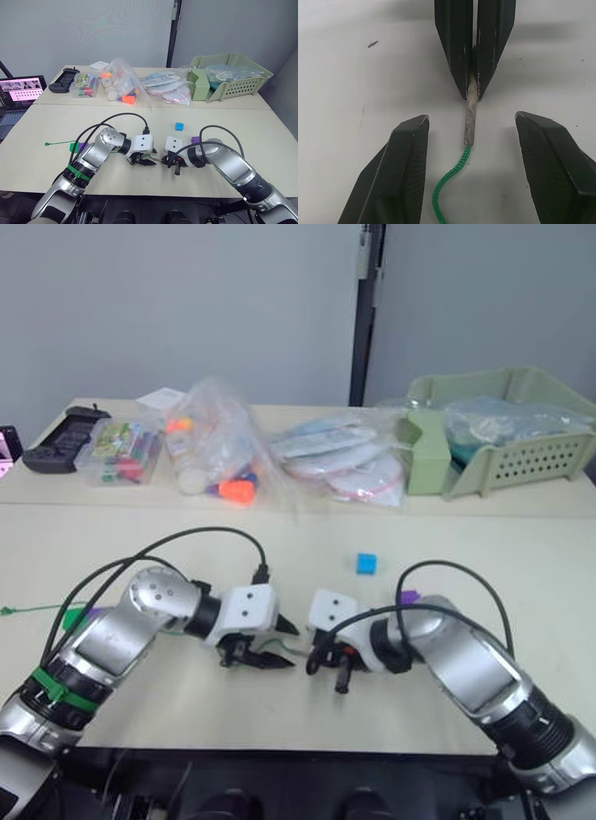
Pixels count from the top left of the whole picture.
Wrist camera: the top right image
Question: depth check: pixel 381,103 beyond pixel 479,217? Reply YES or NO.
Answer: YES.

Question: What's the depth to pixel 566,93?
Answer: Around 11.7 centimeters.

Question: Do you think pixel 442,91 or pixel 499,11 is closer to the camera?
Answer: It's pixel 499,11.

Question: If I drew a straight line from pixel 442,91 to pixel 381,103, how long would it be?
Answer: Approximately 3.4 centimeters.

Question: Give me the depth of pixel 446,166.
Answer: Approximately 11.1 centimeters.

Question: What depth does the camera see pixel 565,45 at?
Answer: Approximately 12.8 centimeters.

